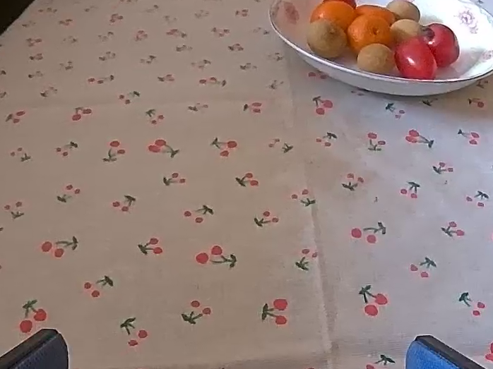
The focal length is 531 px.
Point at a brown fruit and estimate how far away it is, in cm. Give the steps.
Location: (328, 38)
Edge pixels: (308, 26), (343, 52)
Apparent span = √((343 − 308)² + (52 − 26)²) = 44 px
Physical span ≈ 3.1 cm
Depth = focal length × physical span ÷ apparent span = 531 × 3.1 ÷ 44 = 37.4 cm
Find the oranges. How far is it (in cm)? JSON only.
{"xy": [368, 32], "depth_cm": 35.0}
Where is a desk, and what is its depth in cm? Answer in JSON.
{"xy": [171, 193], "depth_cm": 28.8}
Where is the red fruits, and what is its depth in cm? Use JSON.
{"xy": [416, 57], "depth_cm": 33.4}
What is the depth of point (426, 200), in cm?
28.4
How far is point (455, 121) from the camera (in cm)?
33.0
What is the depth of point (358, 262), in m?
0.255
